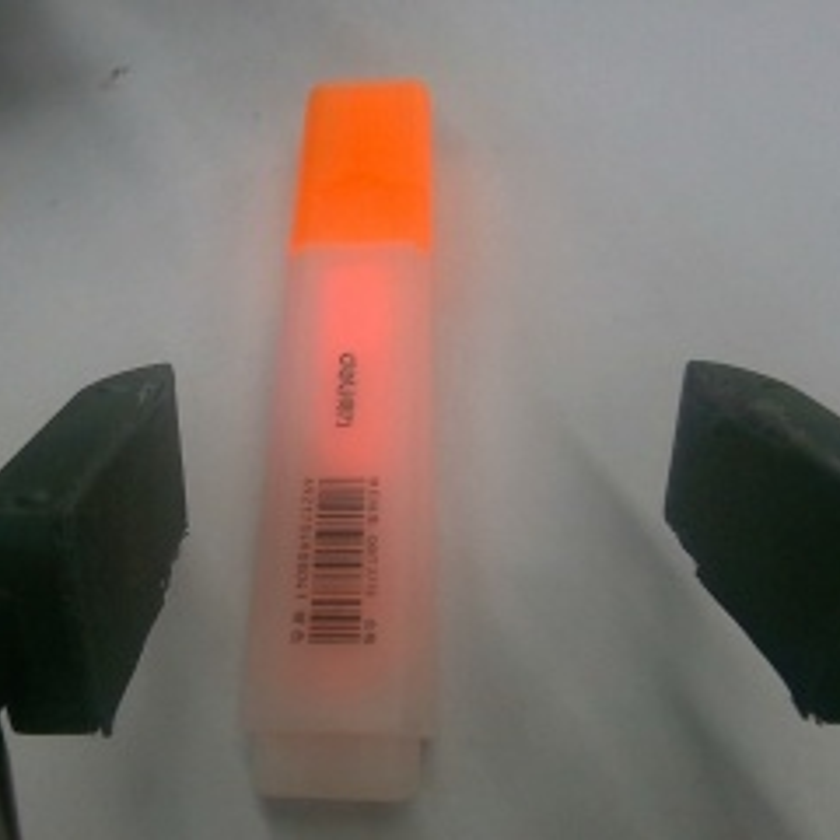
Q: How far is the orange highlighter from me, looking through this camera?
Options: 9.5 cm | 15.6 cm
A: 9.5 cm
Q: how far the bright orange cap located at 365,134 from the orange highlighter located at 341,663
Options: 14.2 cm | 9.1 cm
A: 9.1 cm
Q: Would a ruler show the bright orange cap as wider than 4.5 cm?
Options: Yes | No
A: No
